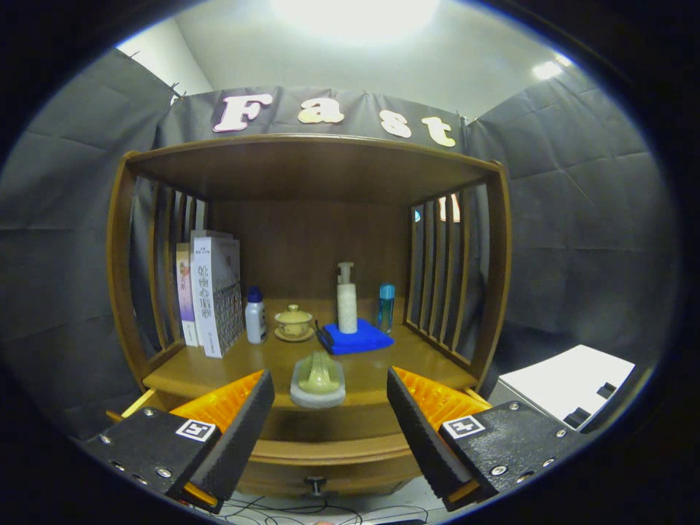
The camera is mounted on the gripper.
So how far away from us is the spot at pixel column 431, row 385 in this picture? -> about 0.113m
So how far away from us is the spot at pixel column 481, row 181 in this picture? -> about 0.332m
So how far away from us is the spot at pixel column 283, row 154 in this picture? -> about 0.276m
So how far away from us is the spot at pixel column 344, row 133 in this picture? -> about 0.914m
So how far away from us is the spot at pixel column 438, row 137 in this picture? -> about 1.034m
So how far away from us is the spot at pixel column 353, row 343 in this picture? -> about 0.440m
